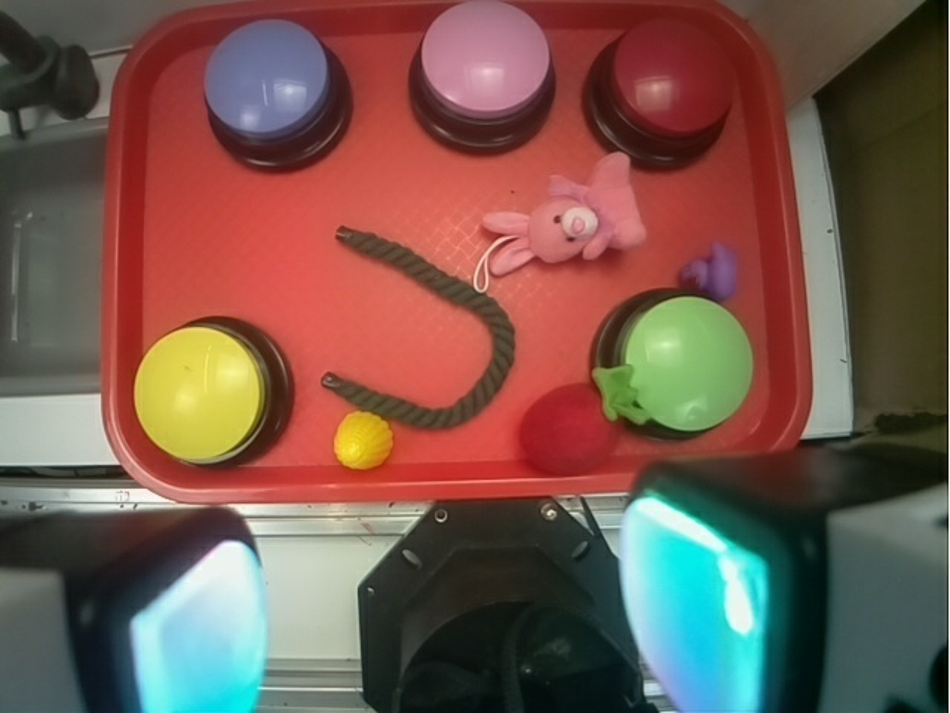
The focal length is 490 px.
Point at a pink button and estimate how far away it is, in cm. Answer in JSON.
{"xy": [483, 67], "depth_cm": 25.9}
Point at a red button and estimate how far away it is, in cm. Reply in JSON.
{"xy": [662, 83], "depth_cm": 26.2}
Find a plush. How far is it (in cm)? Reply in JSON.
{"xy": [572, 223], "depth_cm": 25.4}
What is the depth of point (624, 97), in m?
0.264
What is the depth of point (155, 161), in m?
0.291
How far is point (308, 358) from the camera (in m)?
0.285
